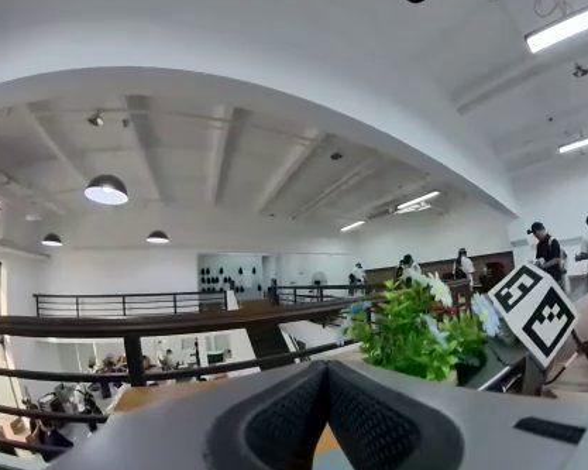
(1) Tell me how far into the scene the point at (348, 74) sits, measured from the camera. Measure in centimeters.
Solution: 148 cm.
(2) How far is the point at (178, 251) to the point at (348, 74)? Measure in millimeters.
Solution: 6442 mm.
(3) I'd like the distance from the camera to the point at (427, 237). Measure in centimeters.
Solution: 543 cm.
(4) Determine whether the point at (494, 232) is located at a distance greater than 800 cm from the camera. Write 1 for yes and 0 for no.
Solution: 0
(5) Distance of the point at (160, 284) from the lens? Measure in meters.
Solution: 5.85 m.
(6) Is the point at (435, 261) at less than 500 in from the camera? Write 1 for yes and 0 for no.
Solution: 1
